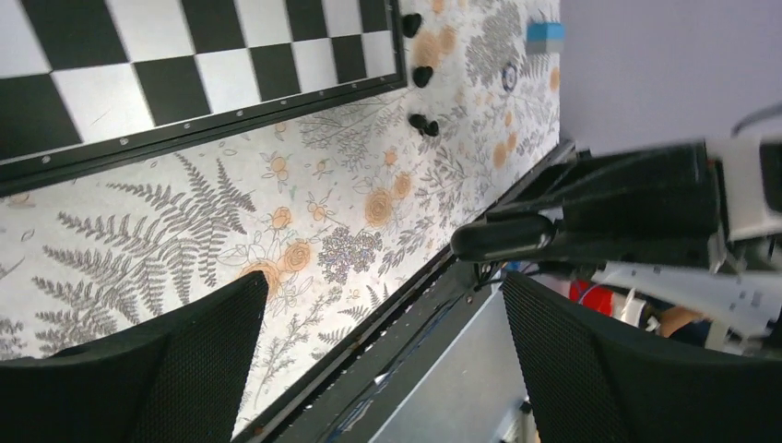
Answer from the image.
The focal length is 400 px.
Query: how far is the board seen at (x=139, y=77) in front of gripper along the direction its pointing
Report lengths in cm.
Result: Something like 12.0 cm.
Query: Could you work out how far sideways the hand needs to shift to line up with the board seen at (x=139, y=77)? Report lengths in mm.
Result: 138 mm left.
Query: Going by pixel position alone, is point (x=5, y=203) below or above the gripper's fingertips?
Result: In the photo, point (x=5, y=203) is above the gripper's fingertips.
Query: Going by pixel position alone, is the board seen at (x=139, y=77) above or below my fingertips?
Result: The board seen at (x=139, y=77) appears above the fingertips in the frame.
